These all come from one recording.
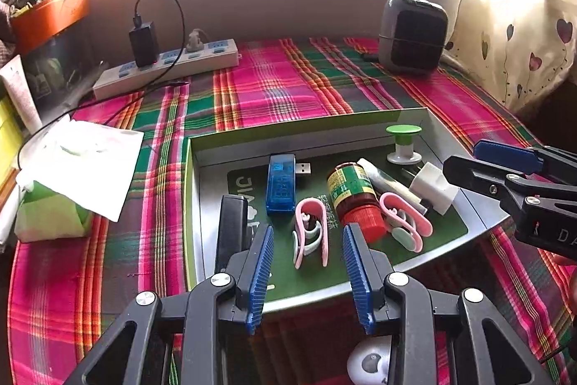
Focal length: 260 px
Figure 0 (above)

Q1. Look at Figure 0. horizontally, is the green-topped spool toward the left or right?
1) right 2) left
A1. 1) right

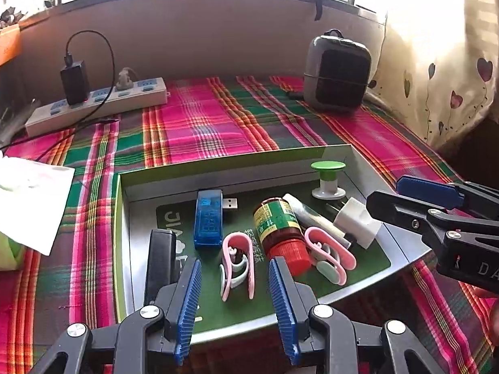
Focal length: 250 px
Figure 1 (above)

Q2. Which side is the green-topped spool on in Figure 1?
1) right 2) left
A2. 1) right

